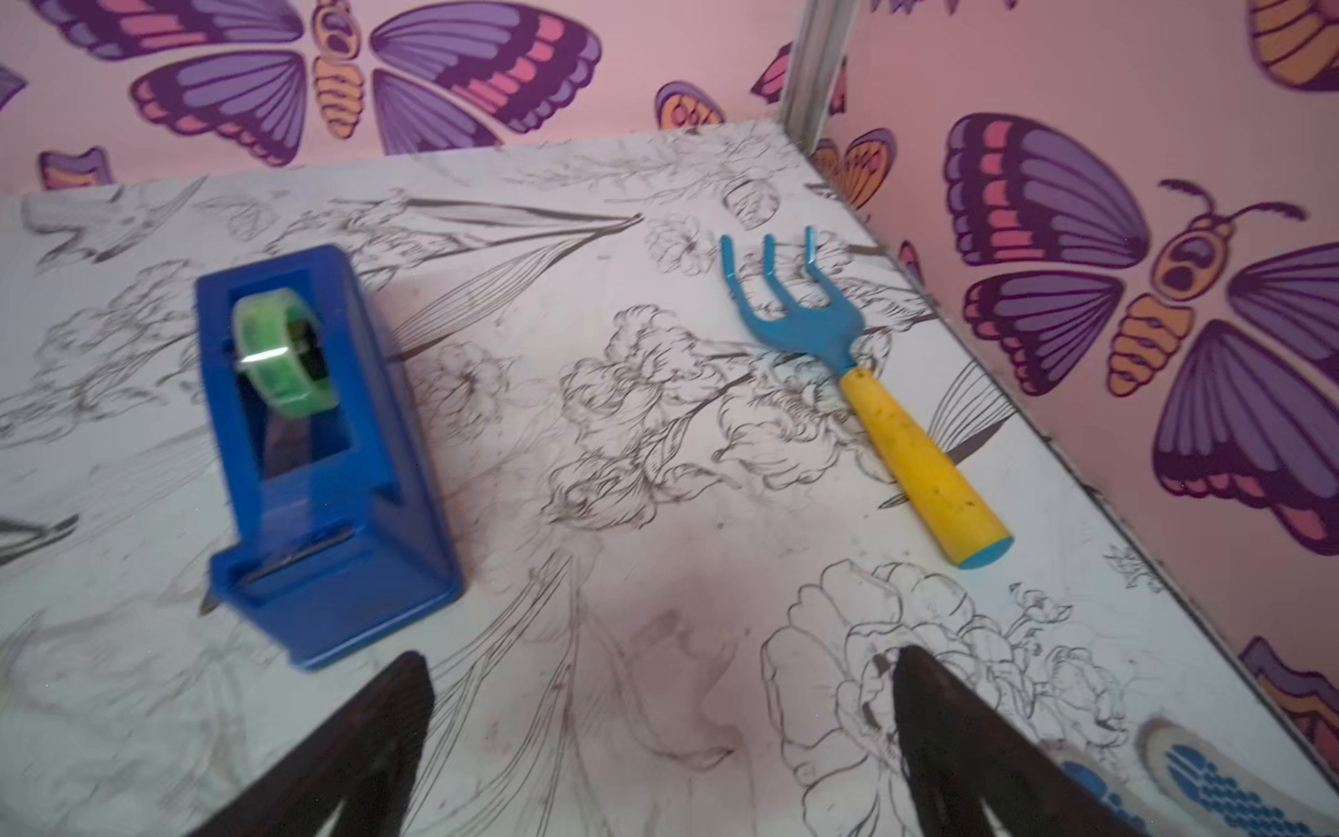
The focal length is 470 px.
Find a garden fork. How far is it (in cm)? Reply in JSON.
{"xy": [820, 333], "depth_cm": 27.5}
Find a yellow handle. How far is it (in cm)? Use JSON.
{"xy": [959, 518], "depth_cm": 19.9}
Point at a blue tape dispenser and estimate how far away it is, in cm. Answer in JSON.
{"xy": [341, 562], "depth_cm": 14.7}
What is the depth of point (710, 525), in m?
0.216
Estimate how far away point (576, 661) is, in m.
0.183
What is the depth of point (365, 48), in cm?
35.3
